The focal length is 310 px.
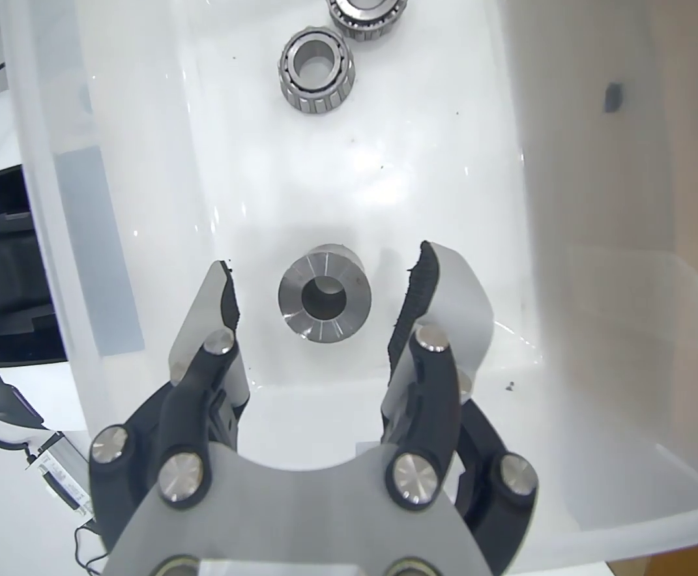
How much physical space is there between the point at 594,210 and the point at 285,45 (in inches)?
6.06

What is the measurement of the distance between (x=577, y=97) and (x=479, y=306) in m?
0.100

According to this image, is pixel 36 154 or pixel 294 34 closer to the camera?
pixel 36 154

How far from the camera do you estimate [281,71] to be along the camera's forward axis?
0.453ft

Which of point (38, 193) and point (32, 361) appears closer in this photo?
point (38, 193)

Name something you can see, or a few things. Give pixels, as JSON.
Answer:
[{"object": "metal collar", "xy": [324, 303]}]

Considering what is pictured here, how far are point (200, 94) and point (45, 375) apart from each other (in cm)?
55.0

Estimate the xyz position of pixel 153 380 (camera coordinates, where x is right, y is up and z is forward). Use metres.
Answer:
(-0.126, -0.060, 0.189)

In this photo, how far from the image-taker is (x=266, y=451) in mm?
196

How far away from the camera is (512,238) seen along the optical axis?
0.166 meters

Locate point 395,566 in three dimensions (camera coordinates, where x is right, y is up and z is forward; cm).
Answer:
(0.7, -4.4, 5.1)

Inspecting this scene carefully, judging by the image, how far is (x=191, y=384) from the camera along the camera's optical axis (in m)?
0.074

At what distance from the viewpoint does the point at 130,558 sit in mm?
46

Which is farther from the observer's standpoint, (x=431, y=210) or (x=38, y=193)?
(x=431, y=210)

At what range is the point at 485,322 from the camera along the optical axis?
0.094 metres

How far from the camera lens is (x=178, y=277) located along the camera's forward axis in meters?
0.174

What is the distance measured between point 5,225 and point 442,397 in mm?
656

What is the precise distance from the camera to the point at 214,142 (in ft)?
0.518
